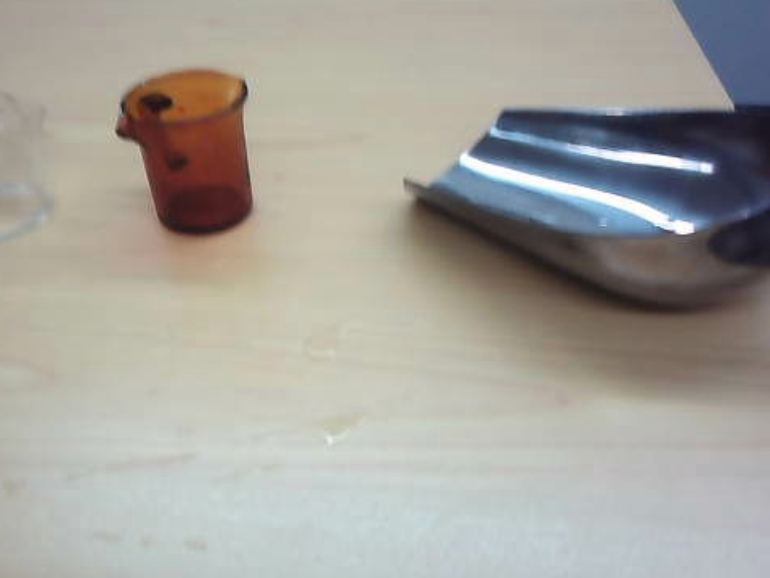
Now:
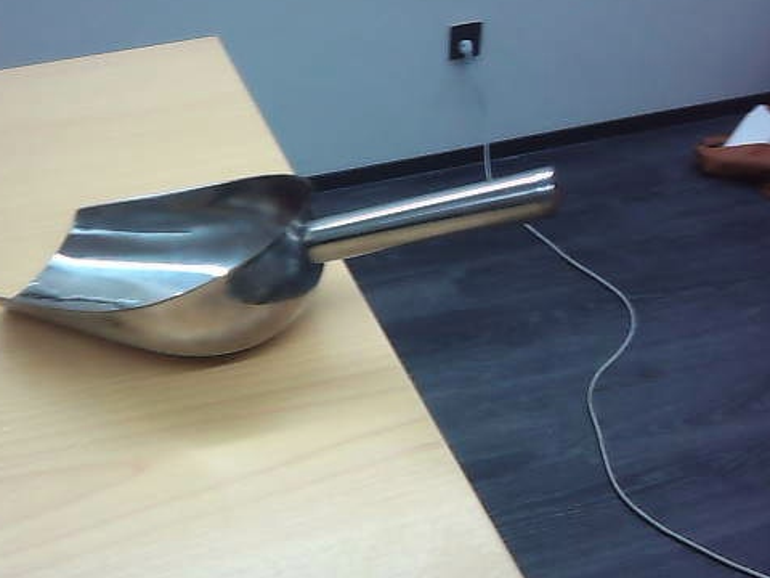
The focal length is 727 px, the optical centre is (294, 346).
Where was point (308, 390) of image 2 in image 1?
[764, 370]
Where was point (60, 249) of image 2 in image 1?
[473, 147]
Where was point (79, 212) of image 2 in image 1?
[504, 113]
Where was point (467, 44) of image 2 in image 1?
out of view
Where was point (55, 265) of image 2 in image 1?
[465, 163]
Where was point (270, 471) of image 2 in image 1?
[717, 448]
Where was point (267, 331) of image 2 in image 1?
[728, 292]
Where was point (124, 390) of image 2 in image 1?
[543, 314]
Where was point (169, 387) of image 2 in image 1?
[594, 323]
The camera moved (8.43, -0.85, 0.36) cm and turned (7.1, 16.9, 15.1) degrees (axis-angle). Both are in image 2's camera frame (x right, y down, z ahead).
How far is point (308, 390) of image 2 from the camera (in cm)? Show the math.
Same point in image 1: (764, 370)
Lens distortion: small
With the camera's turn undone = (764, 370) rotated by (-7.1, -16.9, -15.1) degrees = (507, 369)
Disparity in x = 507 - 308 = 199 px
Pixels from centre = 507 - 294 = 213 px
Depth = (focal length * move right - pixels from centre * move ahead) / disparity = (727 * 8.43 - 213 * 0.36) / 199 = (6128.61 - 76.68) / 199 = 6051.93 / 199 = 30.4 cm
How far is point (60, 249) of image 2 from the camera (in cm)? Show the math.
Same point in image 1: (473, 147)
Lens distortion: small
With the camera's turn undone = (473, 147) rotated by (-7.1, -16.9, -15.1) degrees = (212, 233)
Disparity in x = 212 - 60 = 152 px
Pixels from centre = 212 - 294 = -82 px
Depth = (focal length * move right - pixels from centre * move ahead) / disparity = (727 * 8.43 - (-82) * 0.36) / 152 = (6128.61 - (-29.52)) / 152 = 6158.13 / 152 = 40.5 cm
